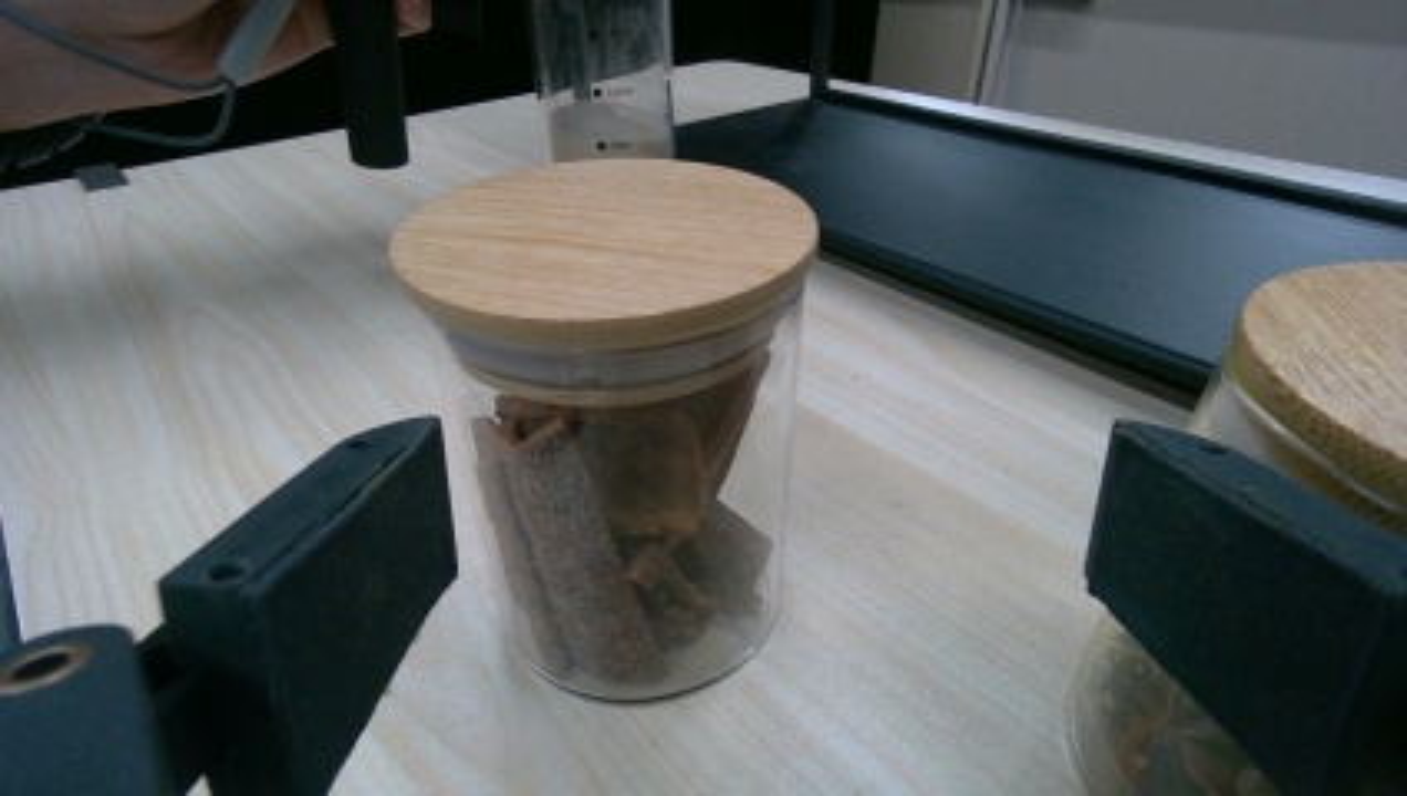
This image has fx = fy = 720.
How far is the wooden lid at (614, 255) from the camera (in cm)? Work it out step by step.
Real size ≈ 6.3 cm
Endpoints: (393, 255), (811, 255)
Apparent size = 811 - 393 = 418 px
Depth = focal length · real size / apparent size = 720 · 6.3 / 418 = 10.9 cm
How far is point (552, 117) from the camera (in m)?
0.300
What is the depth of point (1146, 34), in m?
1.404
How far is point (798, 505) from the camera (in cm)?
18.9
